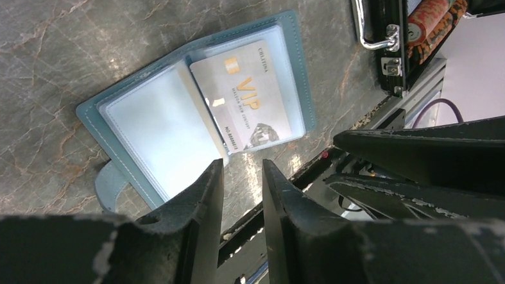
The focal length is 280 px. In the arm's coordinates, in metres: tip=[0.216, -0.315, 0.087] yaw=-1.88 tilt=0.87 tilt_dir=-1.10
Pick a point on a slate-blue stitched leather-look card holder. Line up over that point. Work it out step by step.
Slate-blue stitched leather-look card holder: at (162, 114)
Spot straight below the gripper: (181, 134)
Gap right in the picture: about -0.013 m
Gap up in the picture: about 0.017 m
Picture right, in the arm's axes = (cos(yaw), sin(yaw)) = (cos(-1.88), sin(-1.88)) = (-0.304, -0.953)
Picture up, in the arm's axes = (-sin(yaw), cos(yaw)) = (0.953, -0.304)
Move = gap right * picture right + gap up * picture up = -0.013 * (-0.304, -0.953) + 0.017 * (0.953, -0.304) = (0.020, 0.007) m
Target = tip + move = (0.216, -0.315) + (0.020, 0.007) = (0.236, -0.308) m
Length of the move = sqrt(0.020^2 + 0.007^2) = 0.021 m
Lined up before the move (within 0.02 m)? 0.021 >= 0.02, so no
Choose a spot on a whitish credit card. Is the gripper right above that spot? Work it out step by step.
Whitish credit card: at (245, 99)
Spot straight below the gripper: (181, 134)
Gap right in the picture: about 0.047 m
Gap up in the picture: about 0.021 m
Picture right, in the arm's axes = (cos(yaw), sin(yaw)) = (cos(-1.88), sin(-1.88)) = (-0.304, -0.953)
Picture up, in the arm's axes = (-sin(yaw), cos(yaw)) = (0.953, -0.304)
Move = gap right * picture right + gap up * picture up = 0.047 * (-0.304, -0.953) + 0.021 * (0.953, -0.304) = (0.006, -0.051) m
Target = tip + move = (0.216, -0.315) + (0.006, -0.051) = (0.222, -0.366) m
Length of the move = sqrt(0.006^2 + (-0.051)^2) = 0.051 m
Lined up (within 0.02 m)? 0.051 >= 0.02, so no
